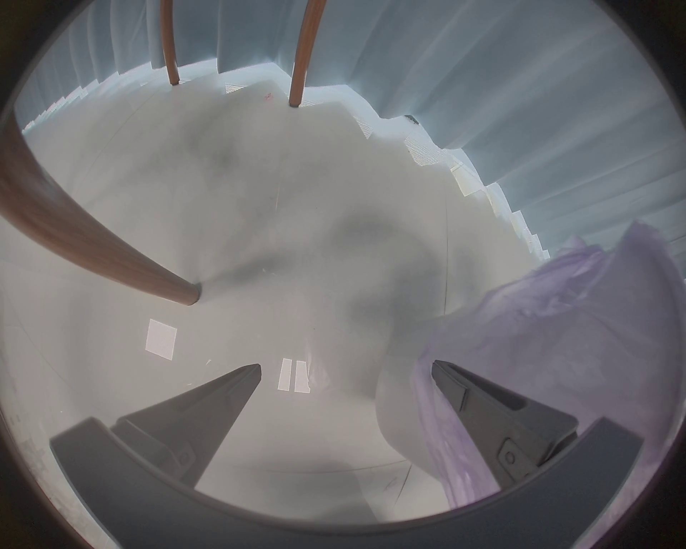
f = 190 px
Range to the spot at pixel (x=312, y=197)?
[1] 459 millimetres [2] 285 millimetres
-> 2
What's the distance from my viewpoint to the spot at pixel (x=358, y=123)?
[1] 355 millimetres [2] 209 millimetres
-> 1
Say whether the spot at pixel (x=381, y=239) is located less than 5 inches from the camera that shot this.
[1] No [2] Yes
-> 1
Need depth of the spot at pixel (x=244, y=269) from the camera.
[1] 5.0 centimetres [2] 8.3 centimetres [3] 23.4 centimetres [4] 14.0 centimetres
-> 3
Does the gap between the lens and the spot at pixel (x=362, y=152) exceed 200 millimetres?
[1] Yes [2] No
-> 1
